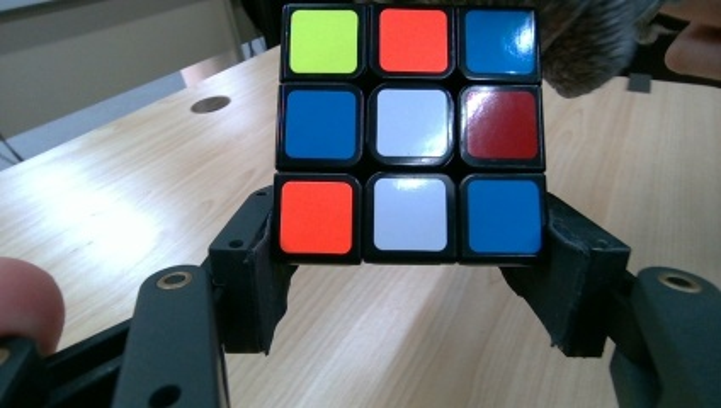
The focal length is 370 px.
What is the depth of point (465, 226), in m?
0.083
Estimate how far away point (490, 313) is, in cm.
20.0
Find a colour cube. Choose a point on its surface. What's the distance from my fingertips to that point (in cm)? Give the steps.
Where the fingertips would meet: at (393, 224), depth ~ 11.2 cm
Colour cube: at (412, 165), depth ~ 8.5 cm
Ahead = object depth - fingertip depth = 8.5 - 11.2 = -2.7 cm
Right of the fingertips ~ 0.2 cm
Down from the fingertips ~ -1.5 cm
Straight-line distance = sqrt(ahead**2 + right**2 + down**2) = sqrt((-2.7)**2 + 0.2**2 + (-1.5)**2) = 3.1 cm
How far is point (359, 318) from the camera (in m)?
0.205
